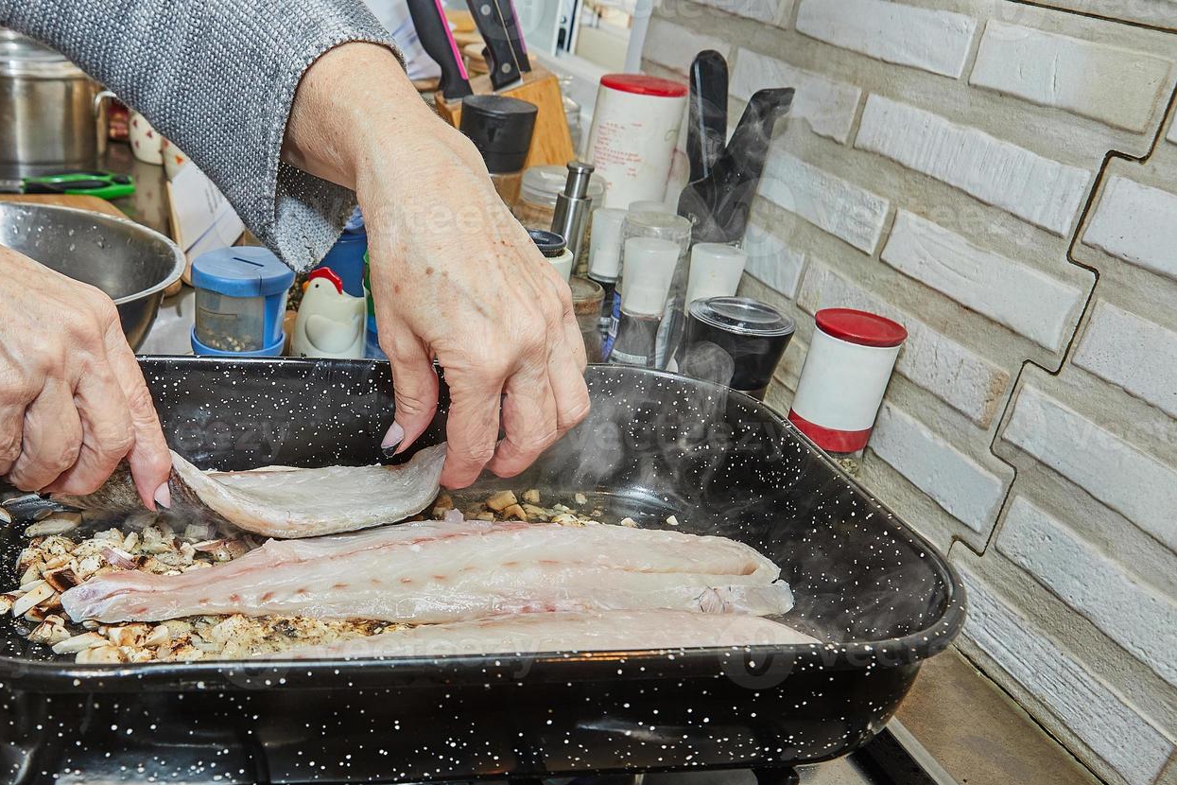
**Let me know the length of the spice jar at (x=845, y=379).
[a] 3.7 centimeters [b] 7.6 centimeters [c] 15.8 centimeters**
[b]

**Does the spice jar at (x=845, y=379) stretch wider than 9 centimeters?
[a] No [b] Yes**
[a]

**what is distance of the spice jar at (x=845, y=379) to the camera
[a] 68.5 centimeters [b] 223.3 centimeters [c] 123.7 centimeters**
[a]

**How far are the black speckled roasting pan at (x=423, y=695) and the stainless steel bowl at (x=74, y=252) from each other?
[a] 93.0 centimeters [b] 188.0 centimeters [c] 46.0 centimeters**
[c]

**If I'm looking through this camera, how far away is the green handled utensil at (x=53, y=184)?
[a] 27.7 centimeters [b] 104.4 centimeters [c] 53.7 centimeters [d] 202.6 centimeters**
[b]

